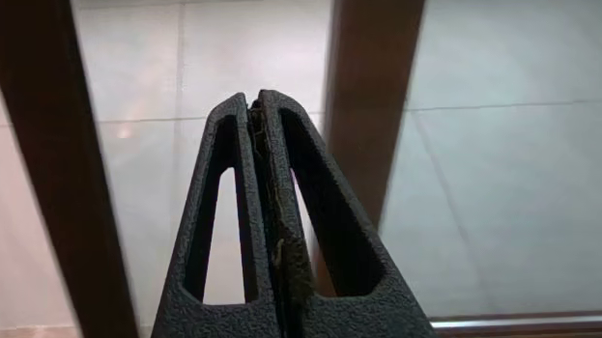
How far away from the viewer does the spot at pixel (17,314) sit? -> Approximately 1.156 m.
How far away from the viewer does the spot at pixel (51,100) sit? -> Approximately 0.597 m.
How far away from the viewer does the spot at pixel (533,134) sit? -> Approximately 0.778 m.
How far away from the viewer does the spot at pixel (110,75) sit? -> Approximately 0.611 m.
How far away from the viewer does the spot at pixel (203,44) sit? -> Approximately 0.608 m.
